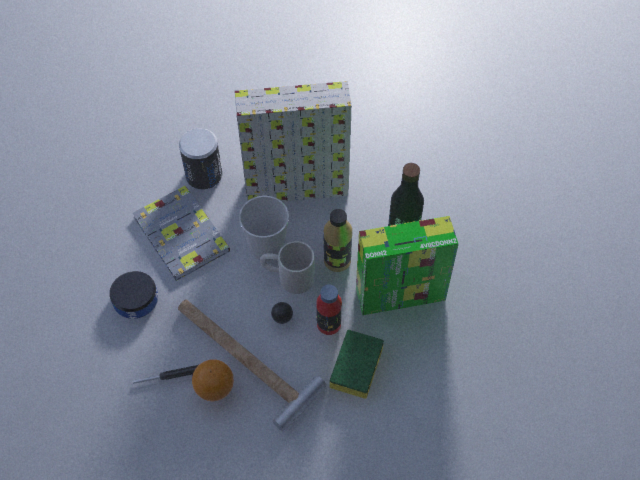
the cup at pixel column 264, row 223 camera distance (m): 1.8
camera depth of the box at pixel column 295, row 140 (m): 1.7
the box at pixel column 295, row 140 to the ball at pixel column 282, row 312 dist (m): 0.3
depth to point column 307, row 81 (m): 2.0
